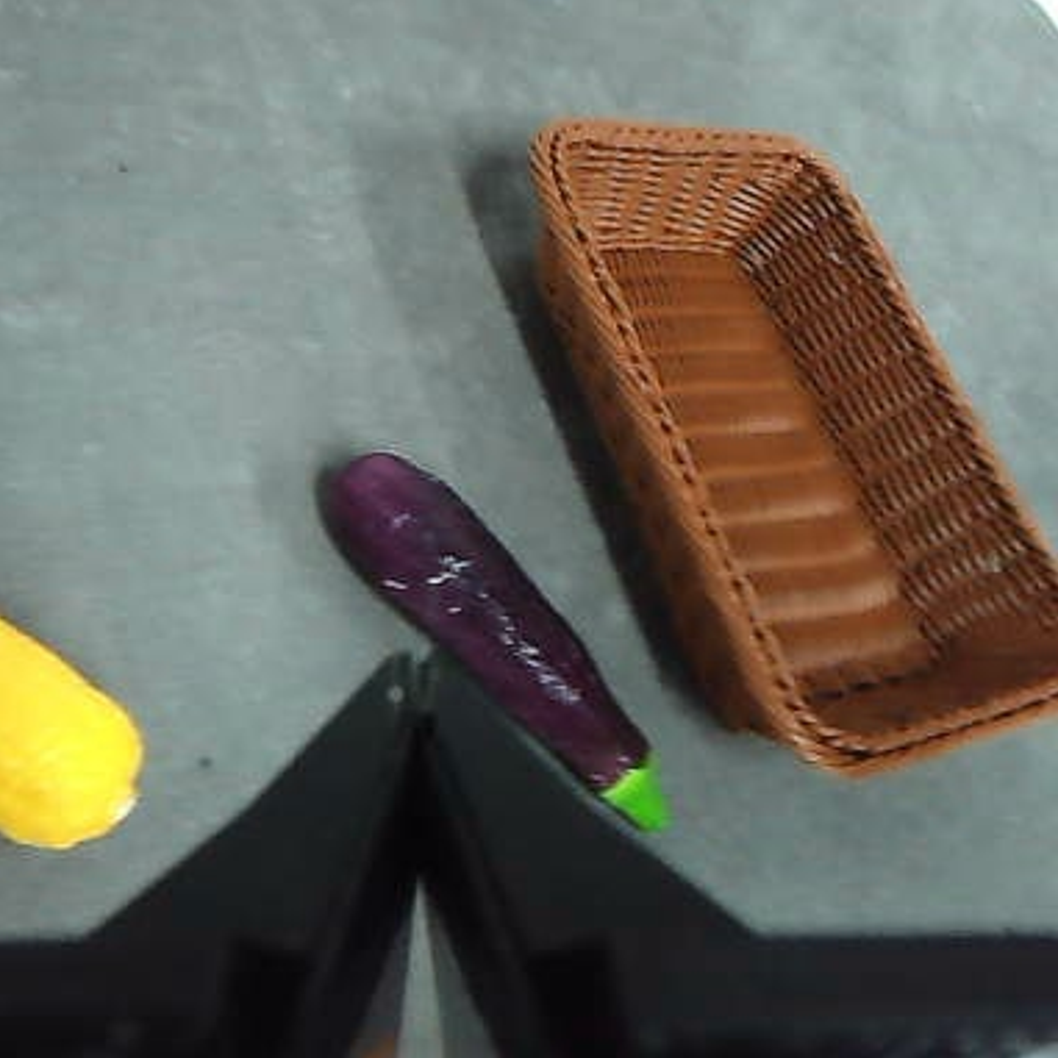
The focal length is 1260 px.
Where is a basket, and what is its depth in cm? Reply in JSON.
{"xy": [878, 612], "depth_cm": 56.2}
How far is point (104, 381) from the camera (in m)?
0.446
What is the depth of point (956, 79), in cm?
89.6
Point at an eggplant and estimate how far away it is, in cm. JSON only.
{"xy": [415, 542], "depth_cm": 43.1}
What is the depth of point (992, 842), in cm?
53.3
